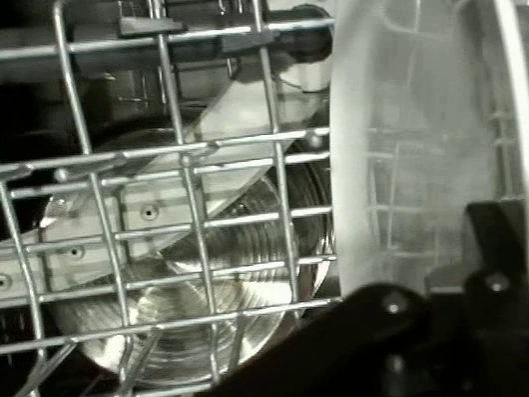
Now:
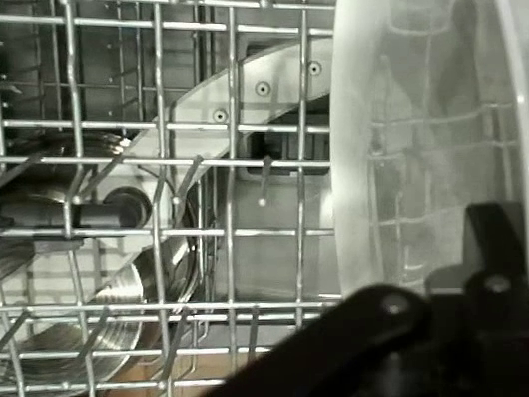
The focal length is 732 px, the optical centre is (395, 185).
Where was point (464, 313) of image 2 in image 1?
on the gripper
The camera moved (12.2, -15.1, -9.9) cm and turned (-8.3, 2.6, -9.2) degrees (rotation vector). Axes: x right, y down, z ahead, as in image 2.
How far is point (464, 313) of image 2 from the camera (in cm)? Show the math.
In image 1: it moves with the camera, so can't triangulate
Estimated depth ≈ 12.4 cm
